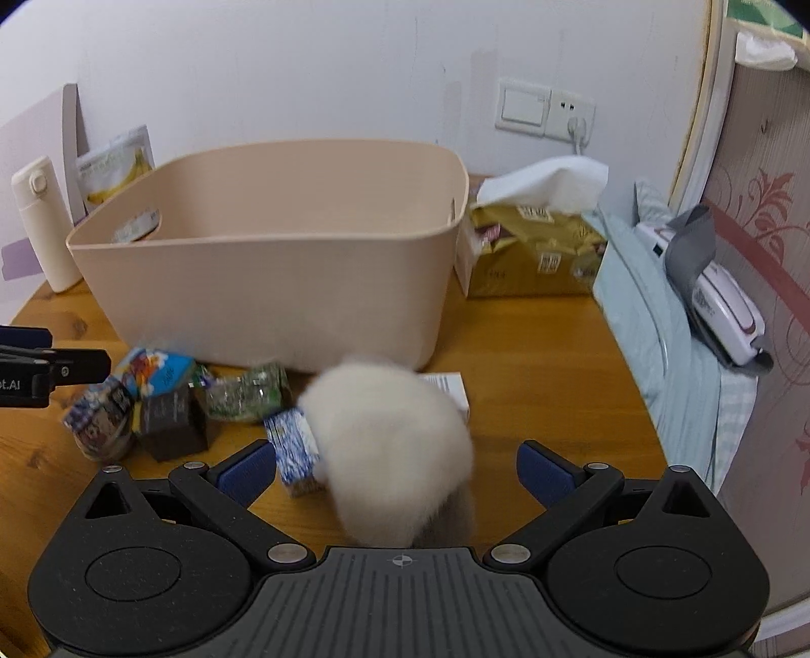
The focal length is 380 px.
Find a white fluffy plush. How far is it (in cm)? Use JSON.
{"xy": [390, 441], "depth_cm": 16.8}
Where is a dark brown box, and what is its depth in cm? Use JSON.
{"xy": [172, 420], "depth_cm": 19.7}
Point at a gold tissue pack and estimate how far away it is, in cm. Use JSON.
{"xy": [532, 253], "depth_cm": 29.7}
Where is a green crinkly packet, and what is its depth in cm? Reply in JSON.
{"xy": [248, 395], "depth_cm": 21.5}
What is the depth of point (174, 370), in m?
0.238
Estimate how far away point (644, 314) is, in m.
0.343
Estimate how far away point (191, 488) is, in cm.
7.5
